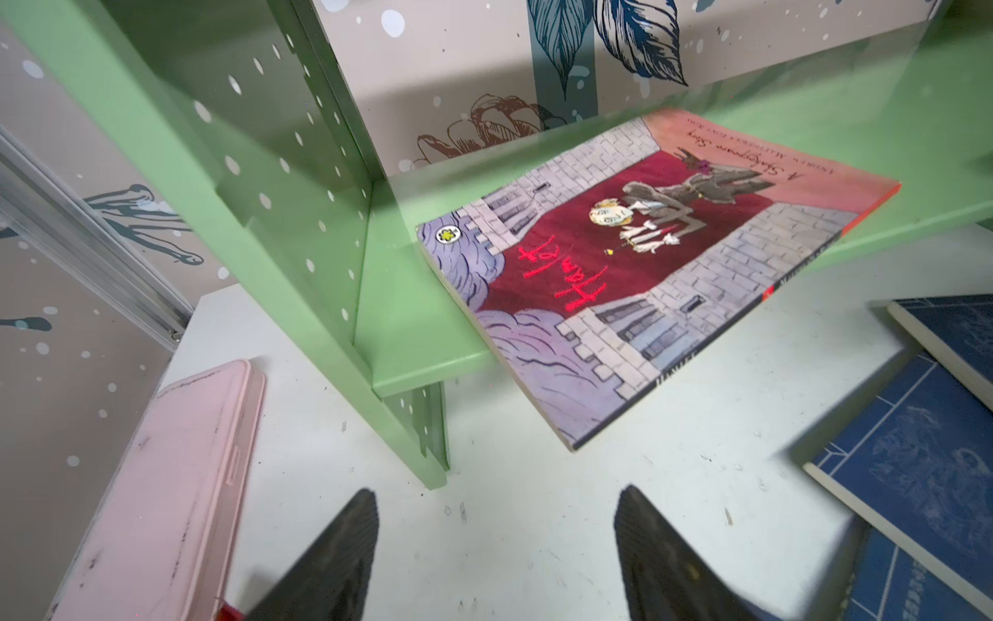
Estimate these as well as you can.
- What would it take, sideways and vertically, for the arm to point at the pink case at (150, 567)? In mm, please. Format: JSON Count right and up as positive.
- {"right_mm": -212, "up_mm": -145}
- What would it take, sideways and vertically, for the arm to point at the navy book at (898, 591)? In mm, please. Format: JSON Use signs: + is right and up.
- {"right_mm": 184, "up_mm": -94}
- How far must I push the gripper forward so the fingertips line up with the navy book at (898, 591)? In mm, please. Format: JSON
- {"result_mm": 24}
